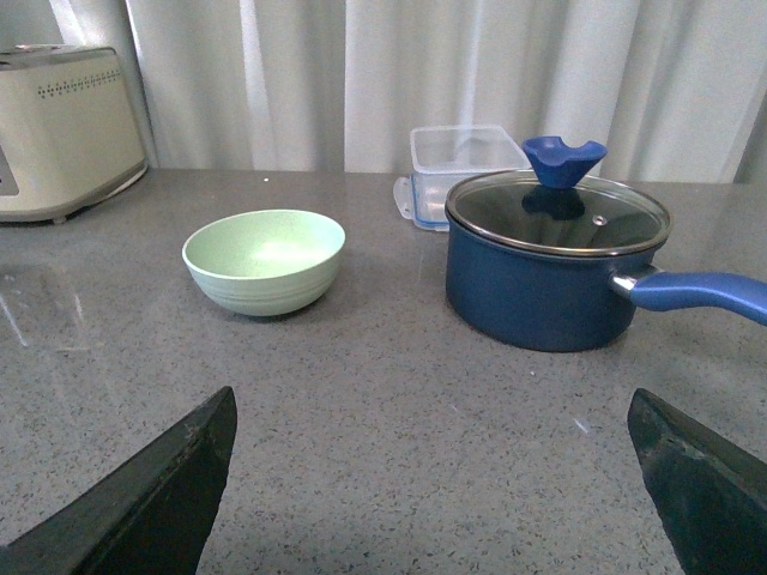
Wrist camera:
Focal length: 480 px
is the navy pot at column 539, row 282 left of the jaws nope
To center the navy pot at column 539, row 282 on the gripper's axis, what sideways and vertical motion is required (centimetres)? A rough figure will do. right 10, then down 9
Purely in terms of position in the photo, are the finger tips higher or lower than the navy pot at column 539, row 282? lower
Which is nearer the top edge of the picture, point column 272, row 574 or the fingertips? the fingertips
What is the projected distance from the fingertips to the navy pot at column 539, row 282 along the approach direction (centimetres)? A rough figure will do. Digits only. 21
